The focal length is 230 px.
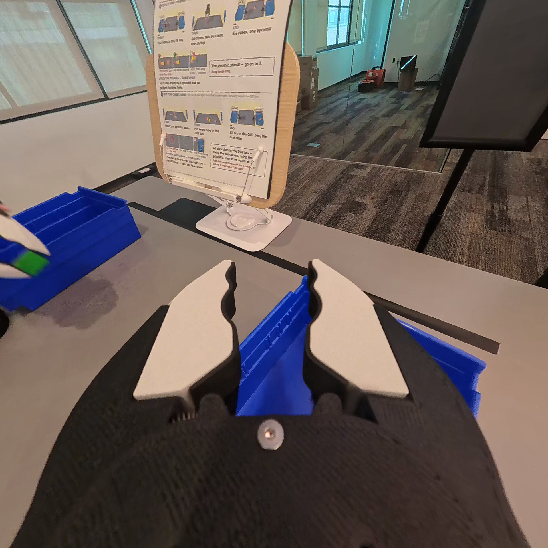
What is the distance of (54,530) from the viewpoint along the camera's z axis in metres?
0.041

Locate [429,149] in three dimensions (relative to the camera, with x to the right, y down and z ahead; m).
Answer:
(1.807, -1.449, 2.668)

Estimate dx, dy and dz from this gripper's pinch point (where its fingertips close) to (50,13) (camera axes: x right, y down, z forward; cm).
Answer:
(-192.7, -223.9, 183.7)

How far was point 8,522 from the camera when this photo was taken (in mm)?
249

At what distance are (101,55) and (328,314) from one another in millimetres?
3630

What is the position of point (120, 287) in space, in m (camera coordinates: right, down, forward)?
(-0.322, 0.029, 0.483)

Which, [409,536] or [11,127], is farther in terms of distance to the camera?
[11,127]

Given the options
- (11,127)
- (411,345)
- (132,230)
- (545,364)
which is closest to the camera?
(411,345)

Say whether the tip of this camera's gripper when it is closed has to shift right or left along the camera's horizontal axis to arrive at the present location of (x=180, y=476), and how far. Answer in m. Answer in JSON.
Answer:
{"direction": "left", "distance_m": 0.017}

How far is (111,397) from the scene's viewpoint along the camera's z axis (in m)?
0.061

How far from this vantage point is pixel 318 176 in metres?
2.424

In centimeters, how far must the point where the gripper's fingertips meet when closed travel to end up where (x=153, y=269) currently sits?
45.7

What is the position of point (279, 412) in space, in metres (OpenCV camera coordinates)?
(0.007, 0.179, 0.296)

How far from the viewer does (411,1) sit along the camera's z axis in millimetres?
4473

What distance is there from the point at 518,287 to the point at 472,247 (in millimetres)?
1391

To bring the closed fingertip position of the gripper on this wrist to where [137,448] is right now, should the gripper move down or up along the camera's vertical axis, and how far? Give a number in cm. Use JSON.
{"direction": "down", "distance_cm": 4.3}

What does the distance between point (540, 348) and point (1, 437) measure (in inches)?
29.62

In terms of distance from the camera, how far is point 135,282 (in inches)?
19.34

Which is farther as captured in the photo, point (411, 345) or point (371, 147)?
point (371, 147)

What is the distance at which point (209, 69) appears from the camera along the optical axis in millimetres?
382

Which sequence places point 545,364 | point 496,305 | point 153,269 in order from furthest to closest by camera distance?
1. point 153,269
2. point 496,305
3. point 545,364

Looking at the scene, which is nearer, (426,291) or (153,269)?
(426,291)

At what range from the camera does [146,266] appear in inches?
20.63

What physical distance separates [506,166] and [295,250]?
292.7 centimetres

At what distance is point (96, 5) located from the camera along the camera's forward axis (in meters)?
2.193

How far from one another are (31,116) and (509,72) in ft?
10.805

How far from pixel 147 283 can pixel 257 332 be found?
0.332 m
